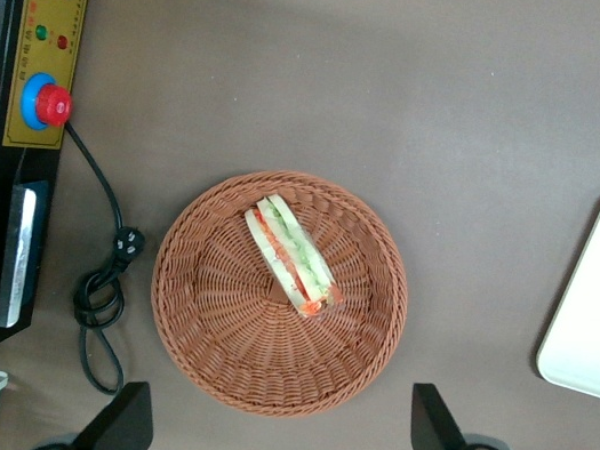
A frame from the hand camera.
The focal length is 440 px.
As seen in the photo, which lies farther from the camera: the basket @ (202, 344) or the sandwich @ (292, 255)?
The basket is the farther one.
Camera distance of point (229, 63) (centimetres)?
About 53.3 cm.
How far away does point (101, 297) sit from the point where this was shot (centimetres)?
57.6 cm or so.
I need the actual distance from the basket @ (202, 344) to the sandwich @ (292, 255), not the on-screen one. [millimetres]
I get 190 mm.
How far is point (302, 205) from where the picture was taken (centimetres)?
Close to 53.4 cm.
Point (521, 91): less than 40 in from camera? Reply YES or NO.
YES
